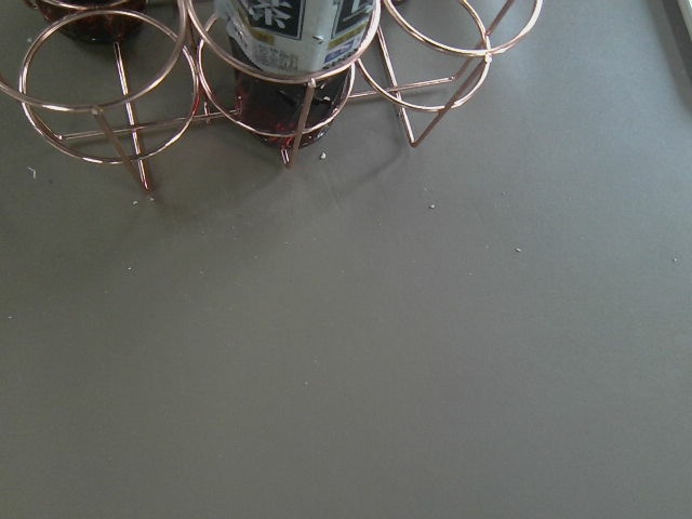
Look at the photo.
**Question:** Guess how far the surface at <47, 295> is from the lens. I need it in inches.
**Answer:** 11.5 inches

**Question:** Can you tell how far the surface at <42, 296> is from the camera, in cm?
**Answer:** 29.1 centimeters

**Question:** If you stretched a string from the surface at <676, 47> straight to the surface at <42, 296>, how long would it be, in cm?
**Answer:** 51.1 centimeters

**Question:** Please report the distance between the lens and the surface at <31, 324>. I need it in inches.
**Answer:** 11.3 inches

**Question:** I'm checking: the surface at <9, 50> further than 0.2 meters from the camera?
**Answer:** yep

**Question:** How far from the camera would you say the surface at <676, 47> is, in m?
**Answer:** 0.418 meters

